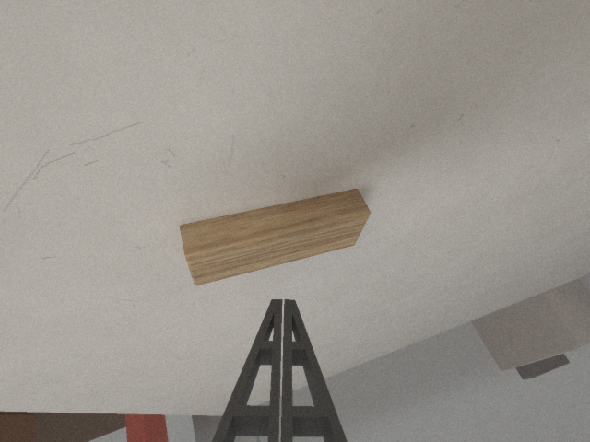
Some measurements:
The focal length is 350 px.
<question>From the tips of the fingers, how far is it to the block at <272, 235>?</question>
<answer>Looks like 1.5 inches.</answer>
<question>How far apart sideways are the gripper tips and the point at <88, 213>, and in what direction?</question>
<answer>I'd say 3.2 inches left.</answer>
<question>Does the point at <185, 284> lie left or right of the jaws?</question>
<answer>I'm going with left.</answer>
<question>The point at <332, 275> closer than 8 inches to the fingertips? (Y/N)</question>
<answer>Y</answer>
